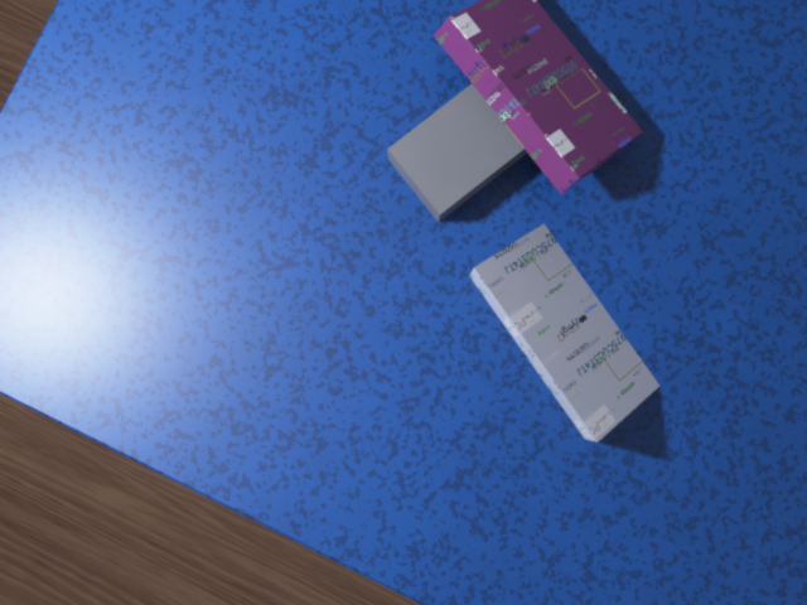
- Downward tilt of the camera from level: 86°
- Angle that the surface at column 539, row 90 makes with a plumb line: 55°
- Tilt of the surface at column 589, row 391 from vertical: 48°
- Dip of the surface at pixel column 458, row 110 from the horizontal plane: 0°
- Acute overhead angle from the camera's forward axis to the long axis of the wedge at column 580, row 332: 36°
